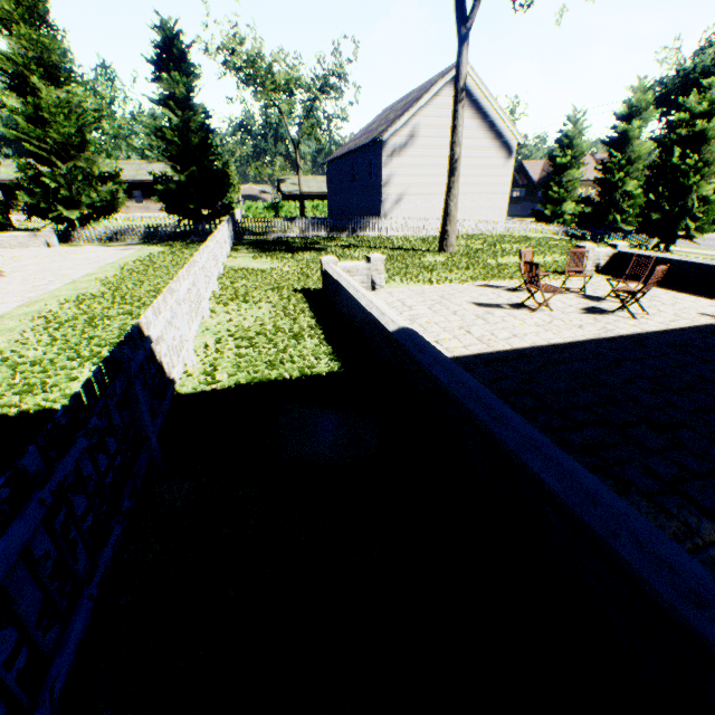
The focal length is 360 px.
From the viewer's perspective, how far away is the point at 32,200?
2128 centimetres

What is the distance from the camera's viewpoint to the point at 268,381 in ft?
17.6

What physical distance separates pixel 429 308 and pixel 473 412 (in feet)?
19.1

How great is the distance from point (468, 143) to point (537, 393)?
25.8m

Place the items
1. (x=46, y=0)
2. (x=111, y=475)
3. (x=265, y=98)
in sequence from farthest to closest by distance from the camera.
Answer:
1. (x=265, y=98)
2. (x=46, y=0)
3. (x=111, y=475)

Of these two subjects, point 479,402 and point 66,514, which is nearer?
point 66,514

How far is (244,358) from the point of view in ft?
20.2

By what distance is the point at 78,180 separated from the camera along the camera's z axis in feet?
66.8

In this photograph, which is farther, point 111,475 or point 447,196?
point 447,196

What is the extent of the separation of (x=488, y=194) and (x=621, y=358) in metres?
24.7

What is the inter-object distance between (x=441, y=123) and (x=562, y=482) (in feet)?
90.5

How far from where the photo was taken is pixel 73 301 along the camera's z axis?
9844 millimetres

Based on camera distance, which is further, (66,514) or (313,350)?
(313,350)

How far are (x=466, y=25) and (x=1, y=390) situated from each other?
18.8 metres

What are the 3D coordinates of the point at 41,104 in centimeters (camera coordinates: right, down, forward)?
(-1716, -1376, 1944)

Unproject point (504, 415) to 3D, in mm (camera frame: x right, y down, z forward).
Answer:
(1235, 484, 3006)

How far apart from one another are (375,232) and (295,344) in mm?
19767

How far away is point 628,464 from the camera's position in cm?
367

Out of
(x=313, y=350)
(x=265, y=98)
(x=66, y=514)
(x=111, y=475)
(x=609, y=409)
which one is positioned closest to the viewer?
(x=66, y=514)

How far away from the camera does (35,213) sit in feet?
70.1

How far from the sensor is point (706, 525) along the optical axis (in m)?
2.99

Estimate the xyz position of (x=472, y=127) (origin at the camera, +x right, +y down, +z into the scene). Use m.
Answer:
(7.89, -15.81, 24.62)

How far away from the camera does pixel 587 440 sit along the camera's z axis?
4027 millimetres
